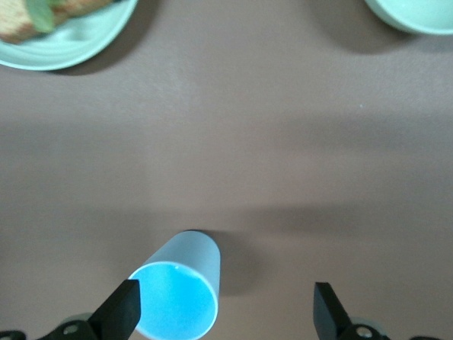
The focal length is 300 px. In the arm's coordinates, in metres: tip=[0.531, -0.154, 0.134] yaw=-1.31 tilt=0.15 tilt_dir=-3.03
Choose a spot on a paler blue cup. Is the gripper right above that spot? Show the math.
Paler blue cup: at (178, 278)
Spot straight below the gripper: (238, 215)
Offset right in the picture ≈ -0.065 m
Offset up in the picture ≈ -0.068 m
Picture right, in the arm's axes = (cos(yaw), sin(yaw)) = (cos(-1.31), sin(-1.31)) = (0.258, -0.966)
Picture up, in the arm's axes = (-sin(yaw), cos(yaw)) = (0.966, 0.258)
Move = offset right * picture right + offset up * picture up = -0.065 * (0.258, -0.966) + (-0.068) * (0.966, 0.258) = (-0.082, 0.045) m
New position = tip + move = (0.531, -0.154) + (-0.082, 0.045) = (0.449, -0.109) m
Length of the move = sqrt((-0.082)^2 + 0.045^2) = 0.094 m
Lined up (within 0.02 m)? 0.094 >= 0.02, so no
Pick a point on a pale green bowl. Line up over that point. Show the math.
Pale green bowl: at (427, 17)
Spot straight below the gripper: (238, 215)
Offset right in the picture ≈ 0.153 m
Offset up in the picture ≈ 0.170 m
Picture right, in the arm's axes = (cos(yaw), sin(yaw)) = (cos(-1.31), sin(-1.31)) = (0.258, -0.966)
Picture up, in the arm's axes = (-sin(yaw), cos(yaw)) = (0.966, 0.258)
Move = offset right * picture right + offset up * picture up = 0.153 * (0.258, -0.966) + 0.170 * (0.966, 0.258) = (0.204, -0.104) m
New position = tip + move = (0.531, -0.154) + (0.204, -0.104) = (0.735, -0.258) m
Length of the move = sqrt(0.204^2 + (-0.104)^2) = 0.229 m
Lined up already (within 0.02 m)? 0.229 >= 0.02, so no
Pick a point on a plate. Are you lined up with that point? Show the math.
Plate: at (84, 36)
Spot straight below the gripper: (238, 215)
Offset right in the picture ≈ -0.129 m
Offset up in the picture ≈ 0.169 m
Picture right, in the arm's axes = (cos(yaw), sin(yaw)) = (cos(-1.31), sin(-1.31)) = (0.258, -0.966)
Picture up, in the arm's axes = (-sin(yaw), cos(yaw)) = (0.966, 0.258)
Move = offset right * picture right + offset up * picture up = -0.129 * (0.258, -0.966) + 0.169 * (0.966, 0.258) = (0.130, 0.168) m
New position = tip + move = (0.531, -0.154) + (0.130, 0.168) = (0.661, 0.014) m
Length of the move = sqrt(0.130^2 + 0.168^2) = 0.212 m
Lined up (within 0.02 m)? 0.212 >= 0.02, so no
